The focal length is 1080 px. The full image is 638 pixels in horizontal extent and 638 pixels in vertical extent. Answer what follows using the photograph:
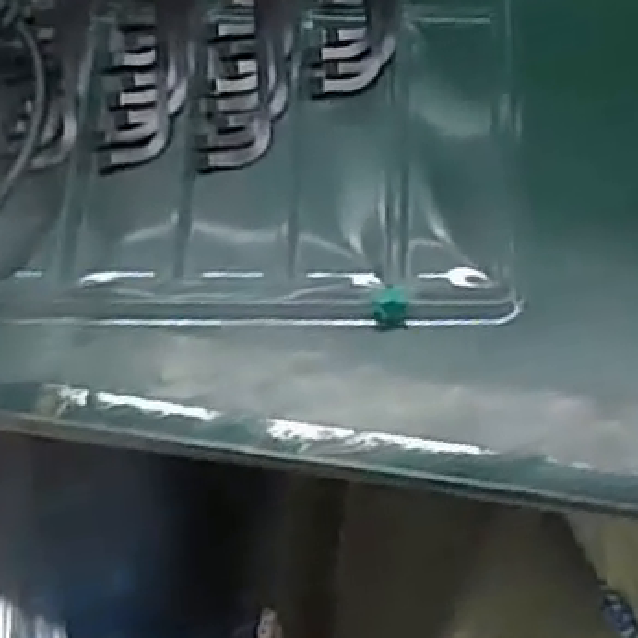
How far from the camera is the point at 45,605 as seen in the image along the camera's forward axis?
0.64 meters

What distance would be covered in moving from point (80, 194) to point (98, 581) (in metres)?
0.29

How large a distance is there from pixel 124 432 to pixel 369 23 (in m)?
0.19

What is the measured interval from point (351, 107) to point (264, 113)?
0.04 meters

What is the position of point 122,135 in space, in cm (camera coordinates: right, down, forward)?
(-7.8, -7.4, 43.5)

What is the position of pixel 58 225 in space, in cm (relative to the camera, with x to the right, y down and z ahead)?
(-10.1, -3.7, 42.9)

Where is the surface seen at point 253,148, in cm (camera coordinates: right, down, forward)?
(-2.6, -6.8, 42.9)

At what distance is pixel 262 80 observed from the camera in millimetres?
436

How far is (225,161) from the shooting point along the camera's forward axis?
428 millimetres

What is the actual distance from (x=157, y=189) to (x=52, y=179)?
0.136 feet

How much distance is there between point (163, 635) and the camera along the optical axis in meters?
0.65

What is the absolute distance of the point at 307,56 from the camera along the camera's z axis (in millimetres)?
435

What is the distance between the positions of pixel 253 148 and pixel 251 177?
12 mm

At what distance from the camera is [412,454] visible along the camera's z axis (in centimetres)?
39.3

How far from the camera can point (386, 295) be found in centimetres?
39.9

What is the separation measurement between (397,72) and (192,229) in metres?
0.10

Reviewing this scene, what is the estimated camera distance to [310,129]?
42.7cm

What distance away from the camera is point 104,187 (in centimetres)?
43.1
